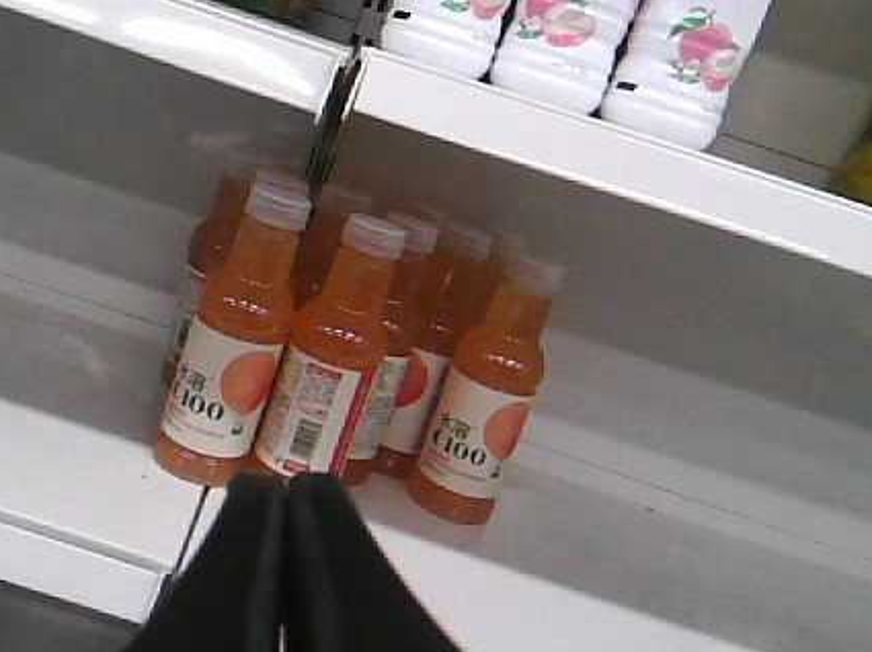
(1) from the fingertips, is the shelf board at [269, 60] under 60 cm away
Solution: Yep.
